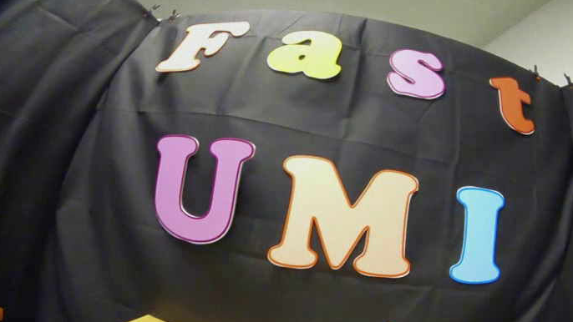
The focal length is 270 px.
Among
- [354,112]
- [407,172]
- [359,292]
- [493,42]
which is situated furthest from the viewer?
[493,42]

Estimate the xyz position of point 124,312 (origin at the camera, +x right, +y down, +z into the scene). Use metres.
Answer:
(-0.569, 0.522, 0.635)

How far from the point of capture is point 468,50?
2.718 feet

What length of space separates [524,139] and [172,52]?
1.339 metres

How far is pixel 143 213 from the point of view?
0.691 meters

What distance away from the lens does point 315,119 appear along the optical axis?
750 mm

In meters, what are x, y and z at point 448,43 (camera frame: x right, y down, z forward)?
(0.616, -0.582, 0.847)

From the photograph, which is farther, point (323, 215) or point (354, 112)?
point (354, 112)

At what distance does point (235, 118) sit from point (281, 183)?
257 millimetres

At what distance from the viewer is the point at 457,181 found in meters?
0.661

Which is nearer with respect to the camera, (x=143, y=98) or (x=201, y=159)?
(x=201, y=159)

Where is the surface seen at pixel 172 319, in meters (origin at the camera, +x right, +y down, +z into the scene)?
(-0.369, 0.517, 0.625)

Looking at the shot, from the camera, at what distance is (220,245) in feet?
2.088

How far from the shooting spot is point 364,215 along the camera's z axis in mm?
644

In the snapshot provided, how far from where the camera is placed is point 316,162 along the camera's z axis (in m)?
0.693

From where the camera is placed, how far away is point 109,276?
2.198 feet

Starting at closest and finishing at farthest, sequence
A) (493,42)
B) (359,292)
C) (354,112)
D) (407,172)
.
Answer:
1. (359,292)
2. (407,172)
3. (354,112)
4. (493,42)

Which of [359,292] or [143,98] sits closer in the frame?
[359,292]

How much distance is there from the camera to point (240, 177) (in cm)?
68.2

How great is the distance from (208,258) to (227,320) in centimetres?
20.8

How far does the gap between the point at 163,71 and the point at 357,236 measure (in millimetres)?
903

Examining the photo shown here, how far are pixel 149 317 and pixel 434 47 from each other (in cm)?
147.2

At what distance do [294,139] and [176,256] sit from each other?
1.578 feet
